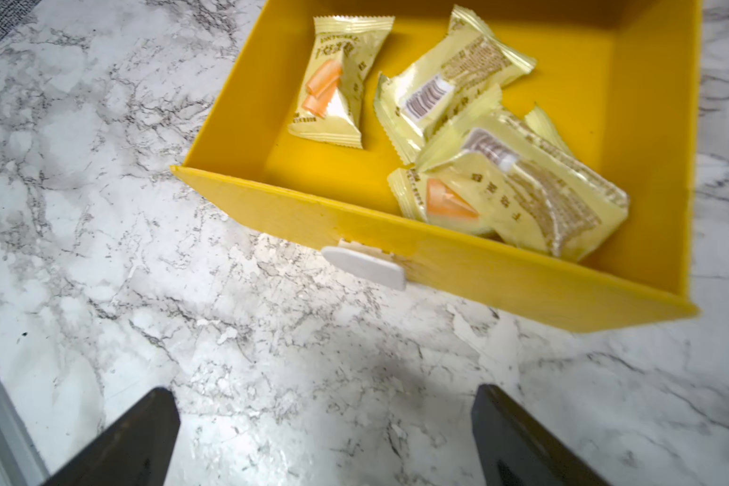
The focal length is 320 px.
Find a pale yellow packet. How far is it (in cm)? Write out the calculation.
Location: (349, 37)
Opposite edges: (324, 141), (354, 16)
Size in the image = √((354 - 324)² + (141 - 16)²) = 129 px
Physical size ≈ 8.0 cm
Distance = focal length × physical size / size in the image = 320 × 8.0 / 129 = 19.8 cm
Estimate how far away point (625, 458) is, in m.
0.121
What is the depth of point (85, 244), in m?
0.242
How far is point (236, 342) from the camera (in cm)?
18.0
